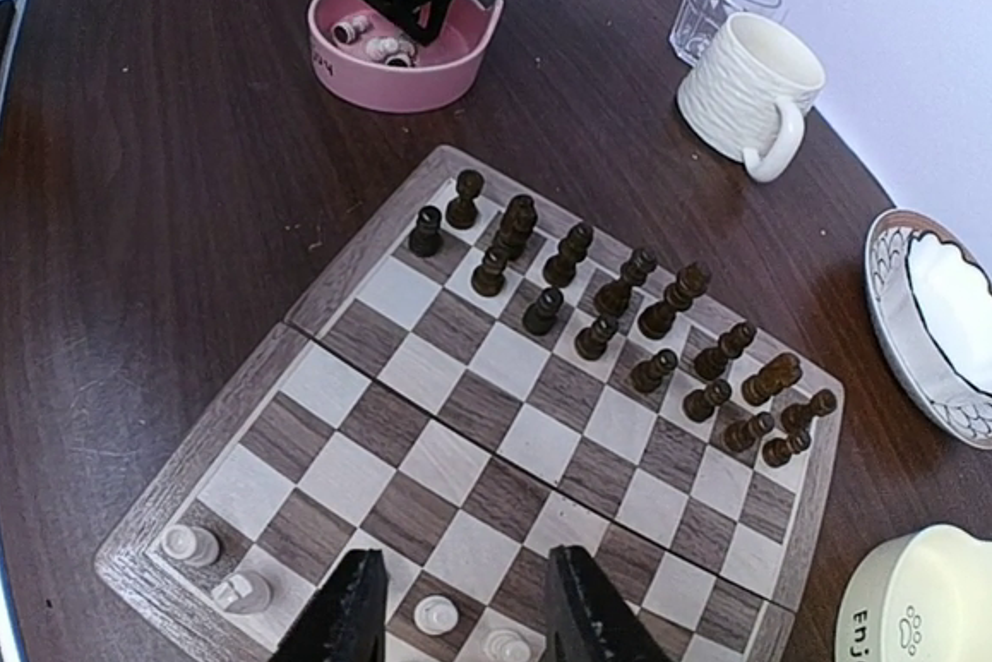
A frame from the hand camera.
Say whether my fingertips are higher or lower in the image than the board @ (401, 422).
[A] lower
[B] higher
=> [A] lower
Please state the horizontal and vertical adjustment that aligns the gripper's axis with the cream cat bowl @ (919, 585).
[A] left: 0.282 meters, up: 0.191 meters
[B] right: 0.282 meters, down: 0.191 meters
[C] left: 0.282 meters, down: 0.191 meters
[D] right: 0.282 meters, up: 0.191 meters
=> [B] right: 0.282 meters, down: 0.191 meters
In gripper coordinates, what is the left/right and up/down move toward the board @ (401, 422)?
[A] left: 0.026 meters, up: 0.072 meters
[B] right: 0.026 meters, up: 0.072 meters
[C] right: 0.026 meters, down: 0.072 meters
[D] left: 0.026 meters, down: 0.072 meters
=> [D] left: 0.026 meters, down: 0.072 meters
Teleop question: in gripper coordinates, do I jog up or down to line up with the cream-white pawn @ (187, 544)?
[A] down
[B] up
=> [A] down
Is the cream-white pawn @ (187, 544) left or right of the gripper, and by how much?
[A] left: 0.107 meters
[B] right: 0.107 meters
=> [A] left: 0.107 meters
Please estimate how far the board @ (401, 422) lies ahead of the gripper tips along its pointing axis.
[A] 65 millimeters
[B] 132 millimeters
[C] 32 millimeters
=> [B] 132 millimeters
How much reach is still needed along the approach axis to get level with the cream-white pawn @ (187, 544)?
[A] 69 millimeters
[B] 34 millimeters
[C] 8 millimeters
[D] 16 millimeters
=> [A] 69 millimeters
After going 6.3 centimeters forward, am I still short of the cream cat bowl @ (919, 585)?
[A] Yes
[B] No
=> [A] Yes
